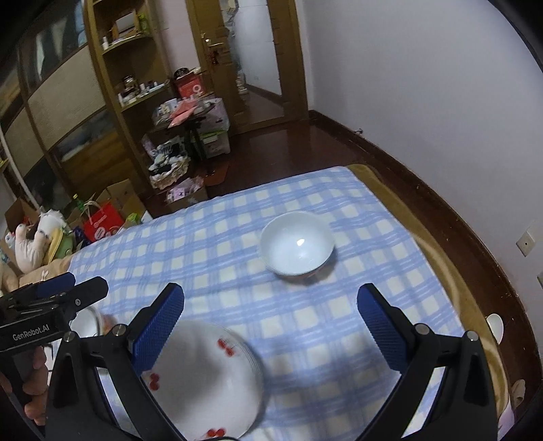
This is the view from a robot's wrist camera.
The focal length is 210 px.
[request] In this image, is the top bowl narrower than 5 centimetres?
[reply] No.
